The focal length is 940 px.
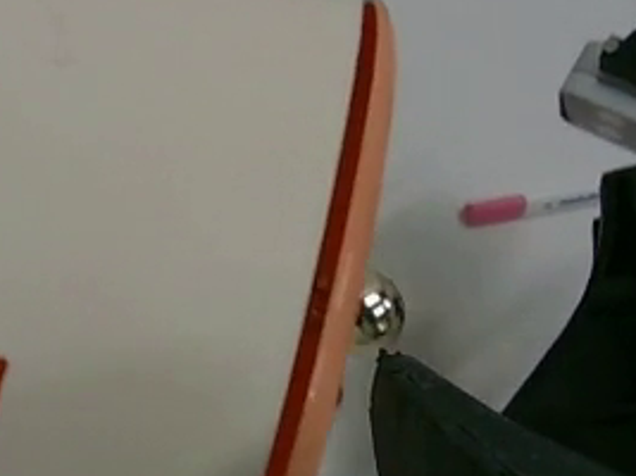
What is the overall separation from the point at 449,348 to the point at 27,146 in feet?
1.051

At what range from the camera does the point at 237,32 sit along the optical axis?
0.689 ft

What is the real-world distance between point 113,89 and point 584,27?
44.6 cm

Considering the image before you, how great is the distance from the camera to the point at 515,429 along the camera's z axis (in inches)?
4.41

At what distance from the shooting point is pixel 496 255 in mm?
500

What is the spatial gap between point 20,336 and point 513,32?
44.9 centimetres

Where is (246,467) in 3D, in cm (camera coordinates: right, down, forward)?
(-1.4, 4.5, 18.0)

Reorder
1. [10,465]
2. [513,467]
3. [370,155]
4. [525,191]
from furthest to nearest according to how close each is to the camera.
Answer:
[525,191], [370,155], [10,465], [513,467]

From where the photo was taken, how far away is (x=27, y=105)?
0.187 m

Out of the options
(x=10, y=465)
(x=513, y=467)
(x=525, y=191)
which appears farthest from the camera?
(x=525, y=191)

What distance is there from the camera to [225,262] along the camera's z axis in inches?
7.27

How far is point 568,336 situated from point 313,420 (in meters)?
0.167

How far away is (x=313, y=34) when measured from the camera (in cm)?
21.5

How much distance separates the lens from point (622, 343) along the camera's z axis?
31.9 cm

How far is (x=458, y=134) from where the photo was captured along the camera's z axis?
1.726 ft

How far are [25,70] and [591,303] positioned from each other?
209mm

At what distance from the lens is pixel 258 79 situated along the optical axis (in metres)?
0.204

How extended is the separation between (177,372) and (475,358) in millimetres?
313

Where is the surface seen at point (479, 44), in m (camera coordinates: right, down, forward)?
(0.091, -0.111, 0.557)

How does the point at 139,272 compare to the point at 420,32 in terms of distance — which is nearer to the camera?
the point at 139,272

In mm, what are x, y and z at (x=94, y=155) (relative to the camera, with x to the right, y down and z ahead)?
(-46, -17, 186)

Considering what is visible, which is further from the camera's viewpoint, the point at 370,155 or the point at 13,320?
the point at 370,155

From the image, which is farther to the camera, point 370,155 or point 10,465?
point 370,155
